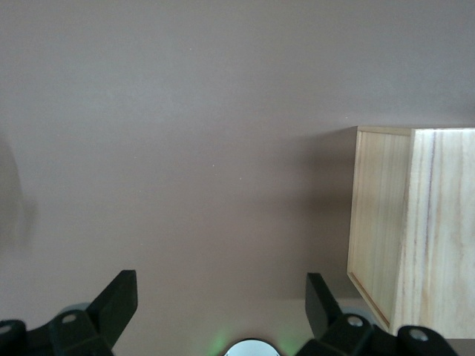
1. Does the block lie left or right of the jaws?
Right
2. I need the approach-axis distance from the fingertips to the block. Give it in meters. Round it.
Around 0.27m
